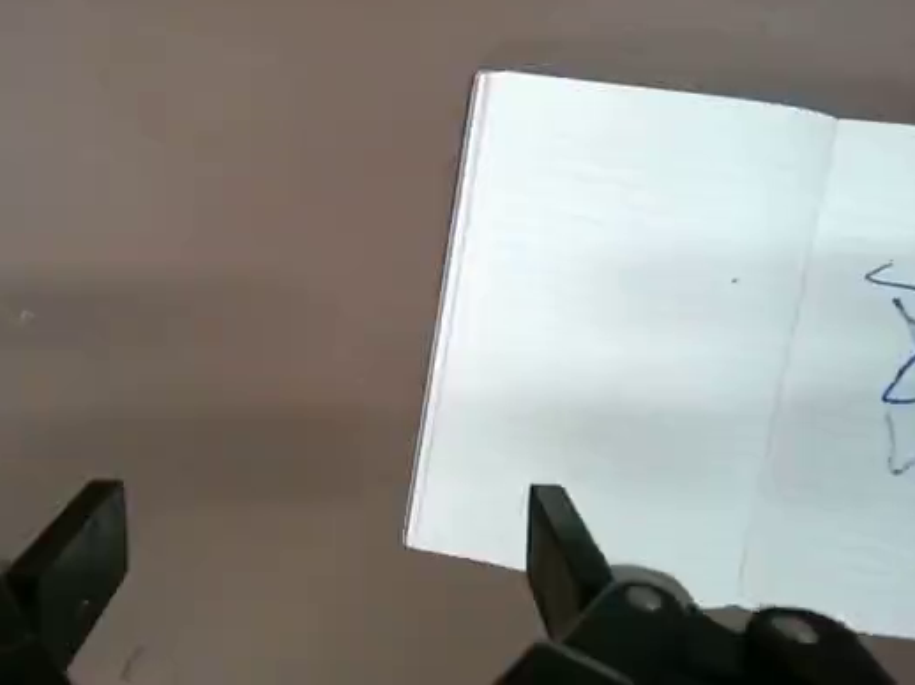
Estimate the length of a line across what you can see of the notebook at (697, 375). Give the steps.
Real size ≈ 20.2 cm
Opposite edges: (668, 572), (740, 99)
Apparent size = √((740 - 668)² + (572 - 99)²) = 478 px
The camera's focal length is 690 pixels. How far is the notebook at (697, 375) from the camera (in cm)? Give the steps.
Depth = focal length · real size / apparent size = 690 · 20.2 / 478 = 29.2 cm
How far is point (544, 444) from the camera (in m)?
0.30
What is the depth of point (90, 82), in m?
0.30
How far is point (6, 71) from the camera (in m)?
0.30
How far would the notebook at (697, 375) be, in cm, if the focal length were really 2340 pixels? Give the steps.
Depth = focal length · real size / apparent size = 2340 · 20.2 / 478 = 98.9 cm
